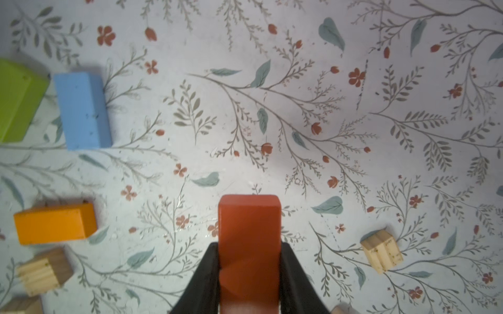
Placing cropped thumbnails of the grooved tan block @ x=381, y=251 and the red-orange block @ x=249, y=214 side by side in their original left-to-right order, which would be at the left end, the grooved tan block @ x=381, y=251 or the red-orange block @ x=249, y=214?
the red-orange block
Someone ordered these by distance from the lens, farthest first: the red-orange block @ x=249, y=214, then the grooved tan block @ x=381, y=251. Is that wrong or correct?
wrong
